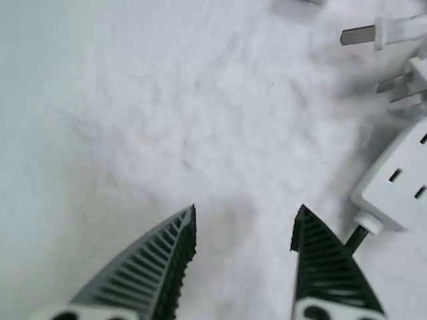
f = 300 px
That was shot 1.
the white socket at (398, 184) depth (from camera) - 12.5 cm.
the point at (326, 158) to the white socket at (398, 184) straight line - 3.2 cm.
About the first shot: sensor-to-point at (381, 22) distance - 12.6 cm.
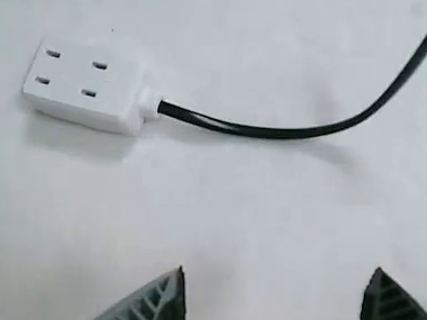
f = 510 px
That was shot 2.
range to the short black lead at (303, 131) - 19.5 cm.
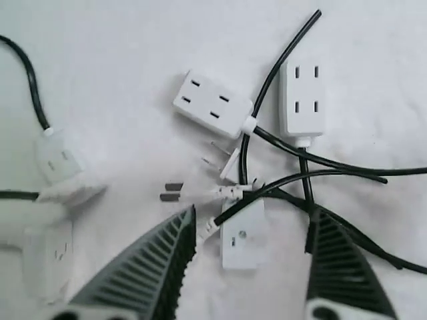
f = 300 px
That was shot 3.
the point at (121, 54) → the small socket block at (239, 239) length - 14.0 cm.
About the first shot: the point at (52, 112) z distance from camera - 18.8 cm.
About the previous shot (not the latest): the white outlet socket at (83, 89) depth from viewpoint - 20.2 cm.
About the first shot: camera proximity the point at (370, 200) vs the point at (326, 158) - The point at (370, 200).
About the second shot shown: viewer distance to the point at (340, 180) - 19.1 cm.
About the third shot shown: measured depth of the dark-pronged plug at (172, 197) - 20.6 cm.
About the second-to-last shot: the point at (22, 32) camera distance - 22.9 cm.
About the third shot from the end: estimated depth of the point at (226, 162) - 15.7 cm.
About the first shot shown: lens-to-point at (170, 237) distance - 10.5 cm.
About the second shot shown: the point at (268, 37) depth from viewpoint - 20.8 cm.
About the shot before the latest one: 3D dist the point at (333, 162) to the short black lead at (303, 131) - 1.6 cm.
